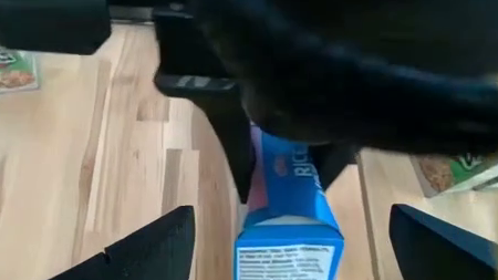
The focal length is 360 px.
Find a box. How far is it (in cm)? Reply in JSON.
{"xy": [289, 247], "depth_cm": 13.4}
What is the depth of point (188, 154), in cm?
49.2
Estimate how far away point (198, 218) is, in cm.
46.0
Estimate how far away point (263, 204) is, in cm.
13.4
